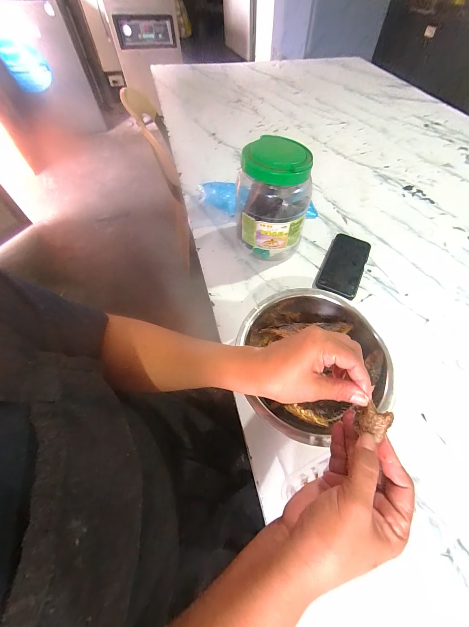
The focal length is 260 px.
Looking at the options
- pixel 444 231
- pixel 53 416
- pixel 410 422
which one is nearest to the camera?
pixel 53 416

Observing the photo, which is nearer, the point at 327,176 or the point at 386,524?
the point at 386,524

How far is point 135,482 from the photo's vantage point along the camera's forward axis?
0.23m

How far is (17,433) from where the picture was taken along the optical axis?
17.7cm

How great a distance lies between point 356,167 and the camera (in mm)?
744

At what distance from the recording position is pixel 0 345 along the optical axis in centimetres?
18.7

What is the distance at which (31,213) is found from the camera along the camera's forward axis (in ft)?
5.65

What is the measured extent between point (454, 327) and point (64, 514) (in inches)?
22.91

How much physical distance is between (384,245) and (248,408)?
47.0cm

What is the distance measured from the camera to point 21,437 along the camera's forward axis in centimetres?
17.7

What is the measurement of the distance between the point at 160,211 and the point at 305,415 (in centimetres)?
175.3

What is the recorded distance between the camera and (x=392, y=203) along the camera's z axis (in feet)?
2.07

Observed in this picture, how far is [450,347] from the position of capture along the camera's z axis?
431 millimetres

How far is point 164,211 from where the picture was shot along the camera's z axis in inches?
68.83

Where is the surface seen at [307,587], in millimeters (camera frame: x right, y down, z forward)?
(54, 187, 199)

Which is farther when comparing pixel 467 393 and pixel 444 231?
pixel 444 231

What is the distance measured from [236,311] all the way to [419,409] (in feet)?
1.07

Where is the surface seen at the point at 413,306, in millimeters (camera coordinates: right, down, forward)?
(353, -20, 469)

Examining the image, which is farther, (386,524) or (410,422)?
(410,422)

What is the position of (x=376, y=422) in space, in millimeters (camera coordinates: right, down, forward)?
(132, 95, 236)

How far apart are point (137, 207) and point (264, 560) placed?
6.467ft

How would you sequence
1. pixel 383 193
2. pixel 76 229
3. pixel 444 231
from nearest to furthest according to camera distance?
1. pixel 444 231
2. pixel 383 193
3. pixel 76 229

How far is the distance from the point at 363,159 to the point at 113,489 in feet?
3.28
